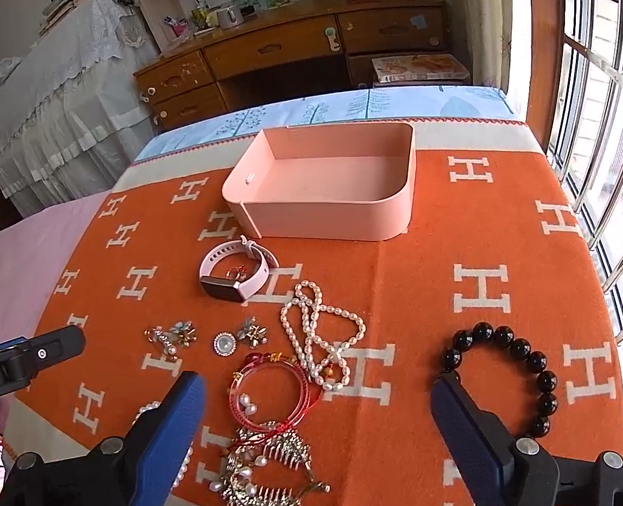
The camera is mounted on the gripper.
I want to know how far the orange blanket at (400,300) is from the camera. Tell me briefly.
Depth: 0.243 m.

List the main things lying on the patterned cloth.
pink box, wristband, bracelets, pearl strand, hair accessories

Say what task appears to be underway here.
putting jewelry into a box

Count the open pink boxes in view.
one

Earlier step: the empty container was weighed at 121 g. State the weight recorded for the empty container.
121 g

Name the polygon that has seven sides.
heptagon

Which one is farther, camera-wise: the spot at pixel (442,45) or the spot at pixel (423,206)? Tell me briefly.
the spot at pixel (442,45)

